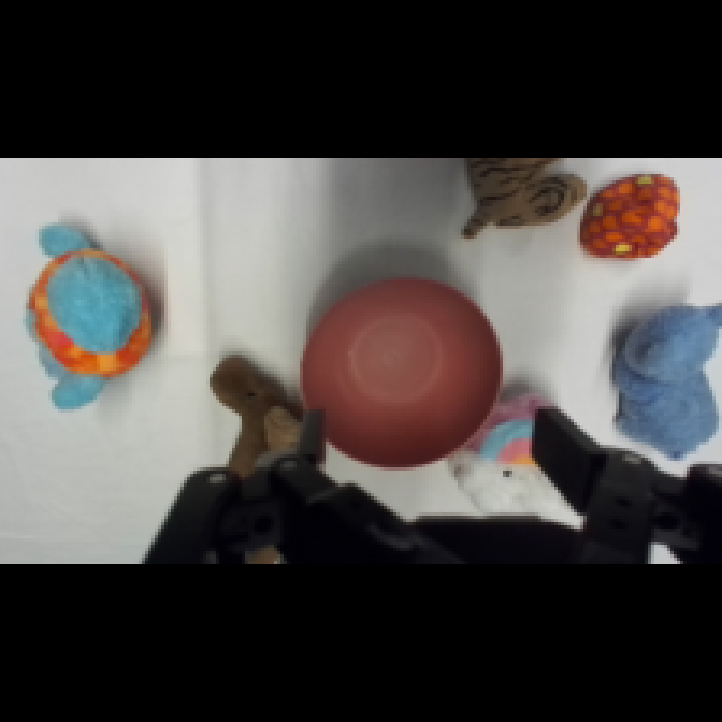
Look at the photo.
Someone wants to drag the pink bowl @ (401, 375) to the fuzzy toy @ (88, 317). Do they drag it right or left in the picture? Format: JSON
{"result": "left"}

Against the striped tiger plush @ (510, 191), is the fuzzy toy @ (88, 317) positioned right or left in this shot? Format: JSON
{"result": "left"}

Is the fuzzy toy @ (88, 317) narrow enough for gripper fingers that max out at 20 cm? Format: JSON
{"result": true}

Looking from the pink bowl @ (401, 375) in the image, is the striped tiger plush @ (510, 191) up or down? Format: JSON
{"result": "up"}

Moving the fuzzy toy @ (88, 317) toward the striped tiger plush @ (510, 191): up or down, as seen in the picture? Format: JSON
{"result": "up"}

